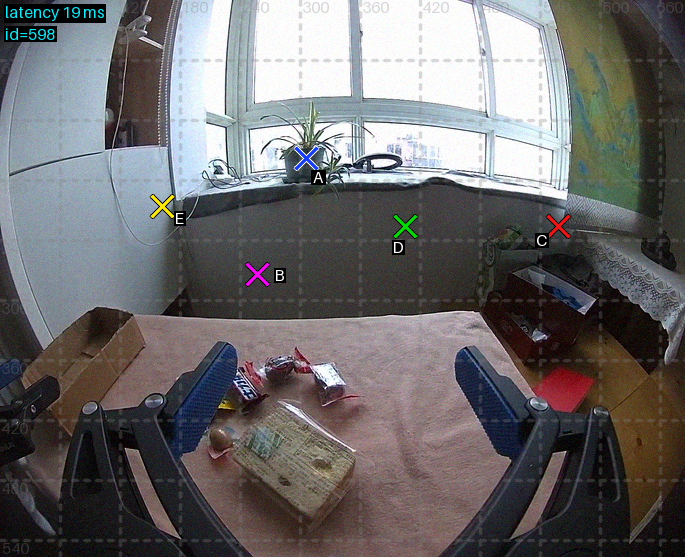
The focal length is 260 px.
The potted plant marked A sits 80 cm from the camera.
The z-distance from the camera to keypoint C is 85 cm.
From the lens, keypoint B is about 88 cm away.
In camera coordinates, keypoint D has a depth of 84 cm.
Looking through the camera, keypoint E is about 70 cm away.
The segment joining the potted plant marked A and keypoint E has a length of 51 cm.
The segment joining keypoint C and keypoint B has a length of 124 cm.
